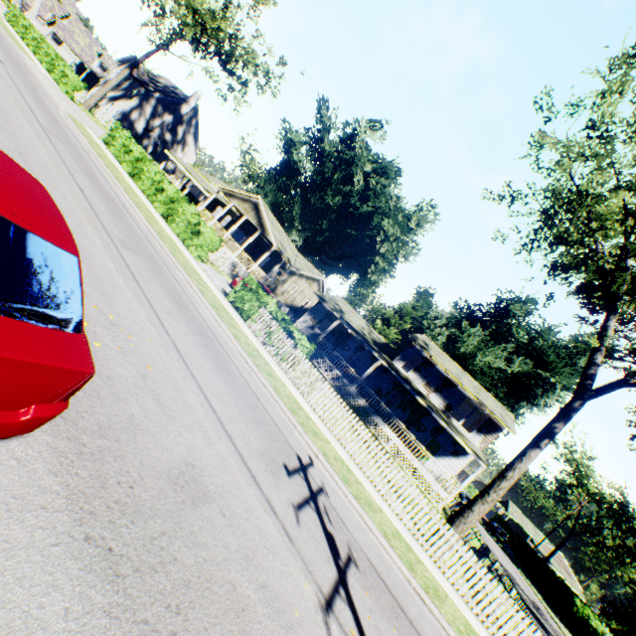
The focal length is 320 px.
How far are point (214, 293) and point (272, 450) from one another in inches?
368

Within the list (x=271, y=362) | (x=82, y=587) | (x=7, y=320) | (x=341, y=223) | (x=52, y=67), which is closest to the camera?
(x=7, y=320)

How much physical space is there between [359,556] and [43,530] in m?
6.28

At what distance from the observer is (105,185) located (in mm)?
14078

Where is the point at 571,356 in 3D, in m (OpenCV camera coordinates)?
(32.64, 4.92, 40.88)

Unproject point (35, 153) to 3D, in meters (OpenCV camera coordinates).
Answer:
(-8.45, -4.91, 9.50)

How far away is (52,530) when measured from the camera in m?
2.67

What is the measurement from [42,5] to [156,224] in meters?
80.2

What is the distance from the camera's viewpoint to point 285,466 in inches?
285

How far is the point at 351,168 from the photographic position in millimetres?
57781

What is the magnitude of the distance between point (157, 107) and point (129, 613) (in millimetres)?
55176

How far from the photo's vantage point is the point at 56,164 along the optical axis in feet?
34.1

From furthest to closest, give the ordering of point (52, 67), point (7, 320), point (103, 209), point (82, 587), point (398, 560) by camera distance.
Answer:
point (52, 67)
point (103, 209)
point (398, 560)
point (82, 587)
point (7, 320)

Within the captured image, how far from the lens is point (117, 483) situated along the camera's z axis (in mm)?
3486

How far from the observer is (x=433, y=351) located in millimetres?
30875

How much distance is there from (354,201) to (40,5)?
229 ft

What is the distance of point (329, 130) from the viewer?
6081 centimetres

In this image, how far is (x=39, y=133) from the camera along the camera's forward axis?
11.6 meters

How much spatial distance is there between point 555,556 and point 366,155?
90828 millimetres

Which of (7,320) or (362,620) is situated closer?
(7,320)

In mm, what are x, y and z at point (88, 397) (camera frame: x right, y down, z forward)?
(-2940, 1014, 4082)

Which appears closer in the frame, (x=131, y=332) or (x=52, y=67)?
(x=131, y=332)
